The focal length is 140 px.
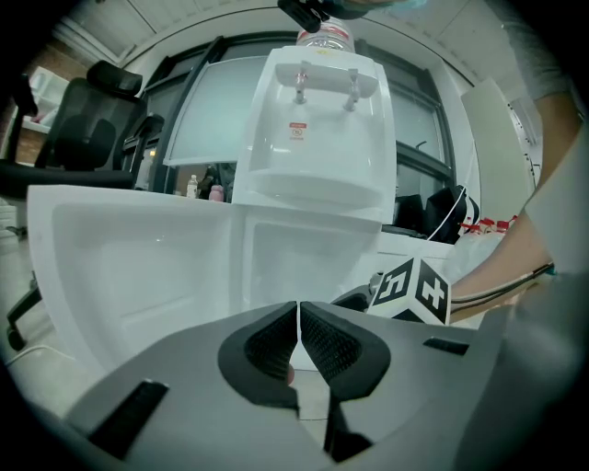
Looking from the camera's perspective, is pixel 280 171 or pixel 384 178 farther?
pixel 384 178

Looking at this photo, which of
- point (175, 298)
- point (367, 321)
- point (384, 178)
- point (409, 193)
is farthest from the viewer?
point (409, 193)

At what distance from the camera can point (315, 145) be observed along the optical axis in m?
0.24

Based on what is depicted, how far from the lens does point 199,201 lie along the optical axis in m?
0.17

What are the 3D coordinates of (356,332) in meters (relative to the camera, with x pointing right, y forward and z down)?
(0.032, 0.061, 0.052)

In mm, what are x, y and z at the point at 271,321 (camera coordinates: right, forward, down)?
(-15, 75, 52)

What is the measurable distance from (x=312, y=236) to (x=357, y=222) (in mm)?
94

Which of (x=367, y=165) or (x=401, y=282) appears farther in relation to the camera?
(x=367, y=165)

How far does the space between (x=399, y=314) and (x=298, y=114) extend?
355mm

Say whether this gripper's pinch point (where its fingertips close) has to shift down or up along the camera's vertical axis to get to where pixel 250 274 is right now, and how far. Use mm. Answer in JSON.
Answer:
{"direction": "down", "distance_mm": 32}

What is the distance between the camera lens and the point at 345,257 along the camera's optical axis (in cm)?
29.0

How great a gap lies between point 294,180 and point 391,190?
6.95 inches

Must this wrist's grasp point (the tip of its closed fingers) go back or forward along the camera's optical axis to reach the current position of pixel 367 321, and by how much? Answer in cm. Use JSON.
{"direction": "back", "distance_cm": 4.0}

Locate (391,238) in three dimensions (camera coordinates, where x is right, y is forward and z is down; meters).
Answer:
(0.497, 0.643, 0.021)

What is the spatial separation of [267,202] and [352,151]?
0.19 metres

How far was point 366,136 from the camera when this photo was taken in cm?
23.2

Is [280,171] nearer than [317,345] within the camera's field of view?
No

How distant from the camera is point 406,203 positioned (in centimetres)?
106.3

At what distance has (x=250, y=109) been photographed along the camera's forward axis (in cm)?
20.6

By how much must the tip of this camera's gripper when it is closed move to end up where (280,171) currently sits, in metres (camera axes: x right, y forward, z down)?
(-0.031, 0.082, -0.146)

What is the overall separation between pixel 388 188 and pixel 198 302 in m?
0.41

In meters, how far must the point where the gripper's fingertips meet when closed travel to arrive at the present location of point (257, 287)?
0.24

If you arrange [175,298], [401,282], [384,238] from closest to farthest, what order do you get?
[401,282] → [175,298] → [384,238]

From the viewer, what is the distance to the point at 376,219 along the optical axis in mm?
220

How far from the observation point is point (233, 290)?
0.26 meters

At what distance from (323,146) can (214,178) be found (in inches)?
39.24

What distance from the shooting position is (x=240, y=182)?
223 mm
